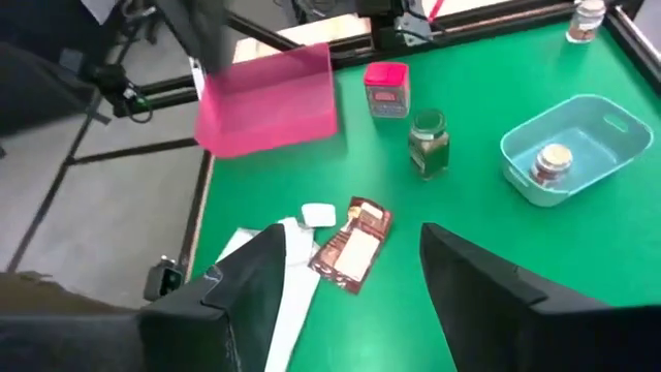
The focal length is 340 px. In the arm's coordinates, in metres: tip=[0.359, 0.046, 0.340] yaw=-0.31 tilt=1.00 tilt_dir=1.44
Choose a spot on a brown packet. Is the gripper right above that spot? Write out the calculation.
Brown packet: at (343, 259)
Spot straight below the gripper: (420, 369)
Offset right in the picture: about -0.082 m
Offset up in the picture: about 0.133 m
Picture right, in the arm's axes = (cos(yaw), sin(yaw)) = (cos(-0.31), sin(-0.31)) = (0.952, -0.305)
Picture up, in the arm's axes = (-sin(yaw), cos(yaw)) = (0.305, 0.952)
Move = offset right * picture right + offset up * picture up = -0.082 * (0.952, -0.305) + 0.133 * (0.305, 0.952) = (-0.037, 0.152) m
Goal = tip + move = (0.359, 0.046) + (-0.037, 0.152) = (0.322, 0.198) m
Length of the move = sqrt((-0.037)^2 + 0.152^2) = 0.156 m
Lined up (within 0.02 m)? 0.156 >= 0.02, so no
